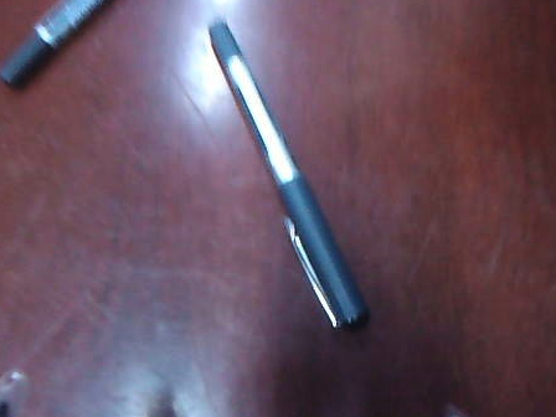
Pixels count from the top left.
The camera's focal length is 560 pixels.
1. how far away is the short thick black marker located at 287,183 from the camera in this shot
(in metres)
0.210 metres
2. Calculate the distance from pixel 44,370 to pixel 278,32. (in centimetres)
16.2 centimetres
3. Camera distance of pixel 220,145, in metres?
0.225 metres
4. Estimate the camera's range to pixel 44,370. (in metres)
0.195 metres
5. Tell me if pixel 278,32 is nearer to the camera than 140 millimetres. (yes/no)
no
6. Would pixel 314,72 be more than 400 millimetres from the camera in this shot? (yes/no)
no
